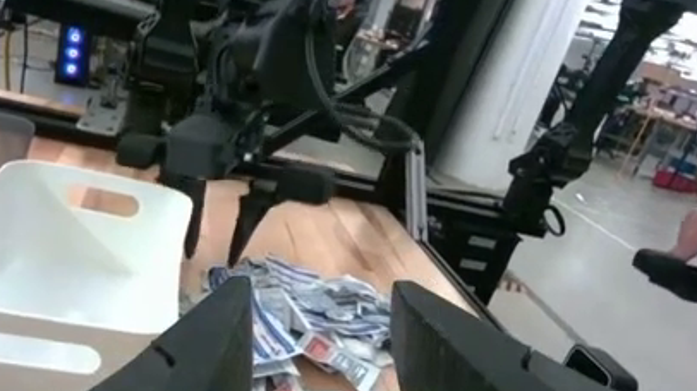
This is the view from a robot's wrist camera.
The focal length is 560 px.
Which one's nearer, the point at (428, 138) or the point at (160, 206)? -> The point at (160, 206)
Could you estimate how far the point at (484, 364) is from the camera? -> Approximately 7 centimetres
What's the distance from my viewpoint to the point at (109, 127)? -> Approximately 71 centimetres
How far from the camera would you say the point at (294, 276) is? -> Approximately 53 centimetres
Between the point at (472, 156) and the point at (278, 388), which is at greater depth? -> The point at (472, 156)
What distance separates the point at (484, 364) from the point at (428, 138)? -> Approximately 78 centimetres
